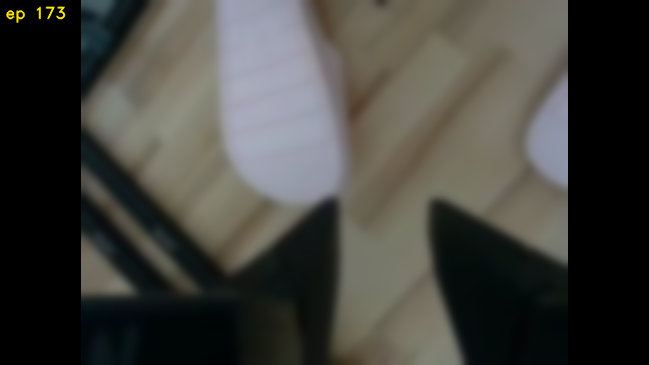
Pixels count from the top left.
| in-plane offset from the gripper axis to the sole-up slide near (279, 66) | 6.7 cm left / 1.5 cm up |
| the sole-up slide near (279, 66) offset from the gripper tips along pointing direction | 21.3 cm |
